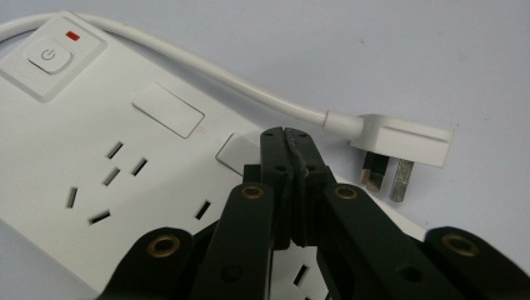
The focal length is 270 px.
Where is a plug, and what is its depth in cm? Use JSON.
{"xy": [389, 136], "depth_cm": 11.2}
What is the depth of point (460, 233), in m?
0.06
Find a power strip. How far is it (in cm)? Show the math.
Location: (125, 153)
Opposite edges: (35, 243), (160, 68)
Size in pixels = √((160 - 35)² + (243 - 68)²) = 215 px
Actual size ≈ 8.3 cm
Depth = focal length × actual size / size in pixels = 270 × 8.3 / 215 = 10.4 cm
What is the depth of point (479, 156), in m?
0.15
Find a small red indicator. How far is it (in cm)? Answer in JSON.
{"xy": [70, 34], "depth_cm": 12.4}
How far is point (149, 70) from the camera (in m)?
0.12
